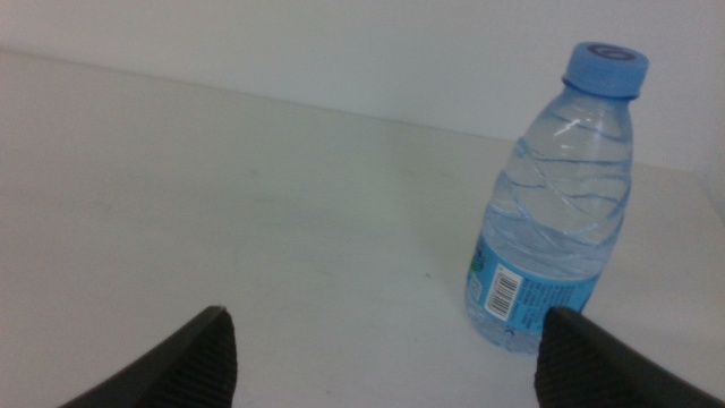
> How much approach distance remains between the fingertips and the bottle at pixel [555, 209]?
Approx. 10.4 centimeters.
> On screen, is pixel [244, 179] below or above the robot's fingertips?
Above.
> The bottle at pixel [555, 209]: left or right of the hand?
Right.
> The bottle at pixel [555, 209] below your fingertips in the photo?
No.
